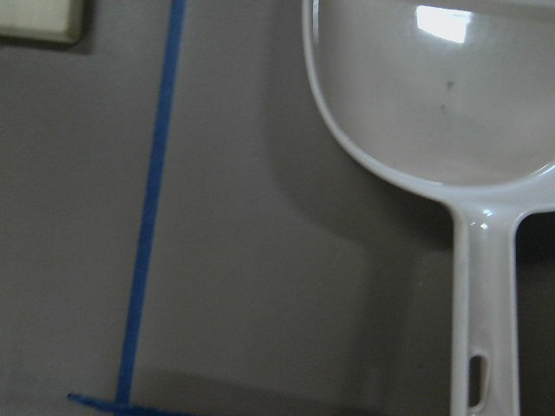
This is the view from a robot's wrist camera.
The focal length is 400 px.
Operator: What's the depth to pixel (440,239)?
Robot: Approx. 28.5 cm
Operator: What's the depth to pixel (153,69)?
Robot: Approx. 27.9 cm
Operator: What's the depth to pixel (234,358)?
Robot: Approx. 28.8 cm
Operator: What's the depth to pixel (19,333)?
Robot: Approx. 28.5 cm
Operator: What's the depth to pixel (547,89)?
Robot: Approx. 28.1 cm
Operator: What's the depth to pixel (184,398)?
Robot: Approx. 28.9 cm
